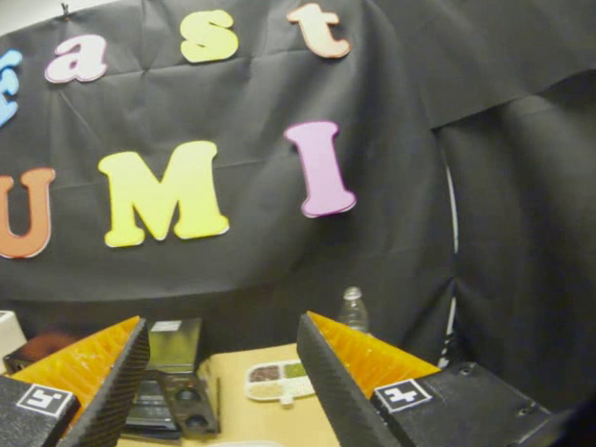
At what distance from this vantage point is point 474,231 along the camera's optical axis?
868 mm

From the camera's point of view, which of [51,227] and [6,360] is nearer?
[6,360]

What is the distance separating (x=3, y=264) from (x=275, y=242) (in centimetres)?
85.6

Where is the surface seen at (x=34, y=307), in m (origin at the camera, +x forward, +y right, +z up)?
(0.652, -0.765, -0.321)

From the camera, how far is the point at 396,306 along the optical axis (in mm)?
940

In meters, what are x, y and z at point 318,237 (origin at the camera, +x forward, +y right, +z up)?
(0.887, 0.061, -0.047)

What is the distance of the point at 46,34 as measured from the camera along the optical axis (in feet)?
2.07

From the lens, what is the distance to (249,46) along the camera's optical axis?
0.85 metres

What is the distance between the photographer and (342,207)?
89.4cm

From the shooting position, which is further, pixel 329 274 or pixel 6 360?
pixel 329 274

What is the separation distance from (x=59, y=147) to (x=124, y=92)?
286mm

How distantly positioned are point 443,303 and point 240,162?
87.5 cm

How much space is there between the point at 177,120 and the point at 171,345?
690mm

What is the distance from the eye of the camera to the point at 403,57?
95.4 centimetres

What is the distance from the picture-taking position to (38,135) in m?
0.67

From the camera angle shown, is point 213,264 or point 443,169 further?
point 443,169

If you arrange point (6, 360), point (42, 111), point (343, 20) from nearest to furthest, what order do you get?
1. point (6, 360)
2. point (42, 111)
3. point (343, 20)

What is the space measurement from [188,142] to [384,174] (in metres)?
0.60

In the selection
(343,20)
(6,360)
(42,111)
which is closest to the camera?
(6,360)

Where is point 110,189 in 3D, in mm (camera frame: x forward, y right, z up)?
(752, -526, 104)

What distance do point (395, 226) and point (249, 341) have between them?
0.58 metres

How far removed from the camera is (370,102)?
924 millimetres

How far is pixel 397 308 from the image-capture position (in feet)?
3.09
